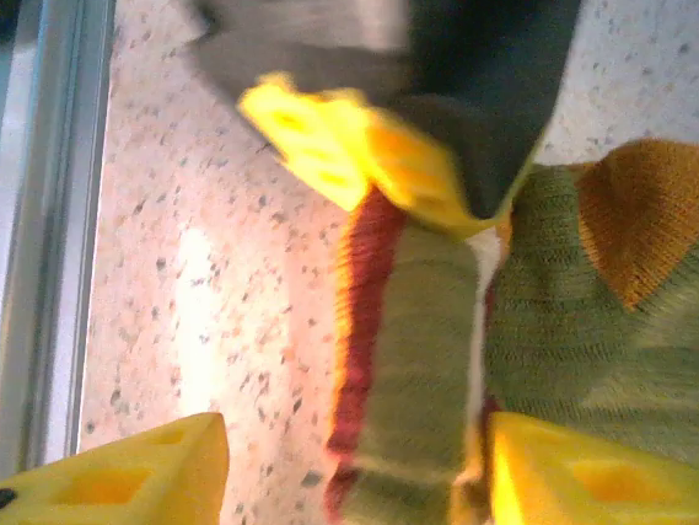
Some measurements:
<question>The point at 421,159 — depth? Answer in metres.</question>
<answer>0.076 metres</answer>
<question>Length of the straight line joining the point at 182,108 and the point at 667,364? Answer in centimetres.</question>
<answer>15.8 centimetres</answer>
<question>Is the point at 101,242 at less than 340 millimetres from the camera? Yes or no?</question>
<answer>yes</answer>
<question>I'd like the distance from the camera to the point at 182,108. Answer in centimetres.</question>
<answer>15.8 centimetres</answer>
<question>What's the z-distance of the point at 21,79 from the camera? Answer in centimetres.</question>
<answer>16.4 centimetres</answer>
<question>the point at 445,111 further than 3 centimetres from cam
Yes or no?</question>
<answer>yes</answer>
